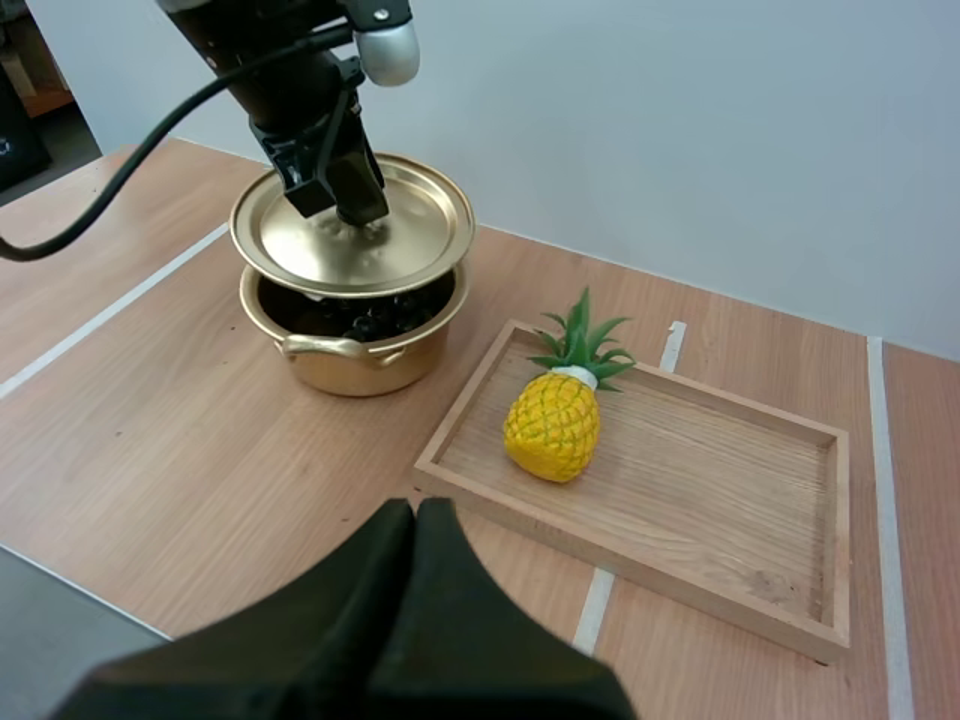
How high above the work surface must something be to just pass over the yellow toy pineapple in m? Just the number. 0.070
